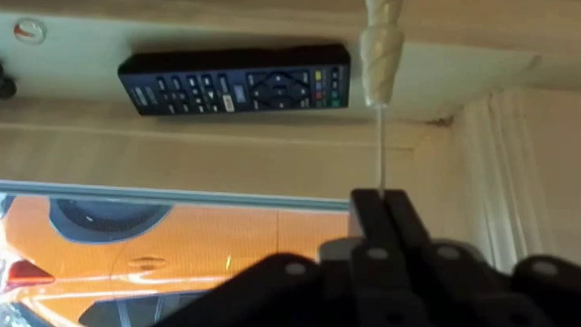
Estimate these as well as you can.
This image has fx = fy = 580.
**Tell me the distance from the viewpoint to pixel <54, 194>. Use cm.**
around 36.5 cm

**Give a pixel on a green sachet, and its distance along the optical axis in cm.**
green sachet not visible

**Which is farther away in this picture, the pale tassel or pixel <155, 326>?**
the pale tassel

